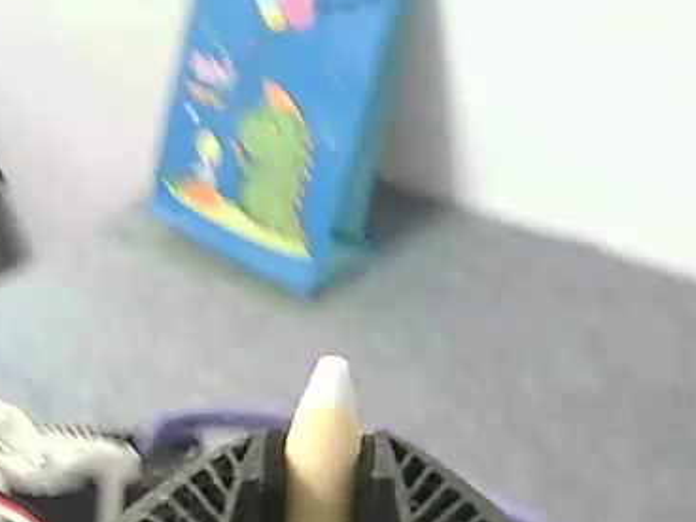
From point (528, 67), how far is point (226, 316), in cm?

roughly 27.2 centimeters

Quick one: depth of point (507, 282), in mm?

roughly 585 millimeters

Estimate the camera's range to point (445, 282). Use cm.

roughly 59.8 centimeters

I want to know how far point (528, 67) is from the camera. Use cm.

roughly 56.6 centimeters

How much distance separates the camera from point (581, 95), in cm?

roughly 55.0 centimeters

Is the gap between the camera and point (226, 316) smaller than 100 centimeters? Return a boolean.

true

